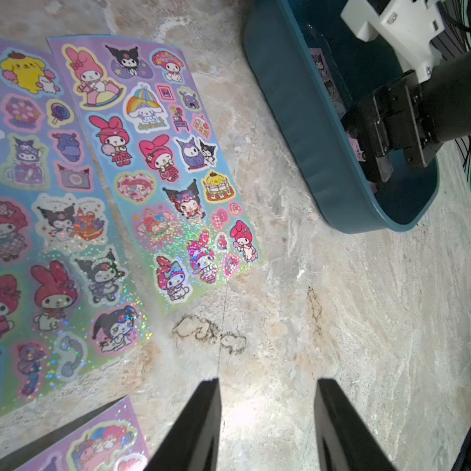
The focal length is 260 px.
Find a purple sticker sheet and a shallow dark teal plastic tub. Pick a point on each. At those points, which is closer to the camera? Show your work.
Purple sticker sheet: pixel (128, 81), depth: about 17.9 cm
Shallow dark teal plastic tub: pixel (355, 211), depth: about 23.5 cm
Comparison: 17.9 < 23.5
Closer to the camera: purple sticker sheet
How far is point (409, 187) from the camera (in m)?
0.32
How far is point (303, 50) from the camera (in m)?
0.20
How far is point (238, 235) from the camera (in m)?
0.21
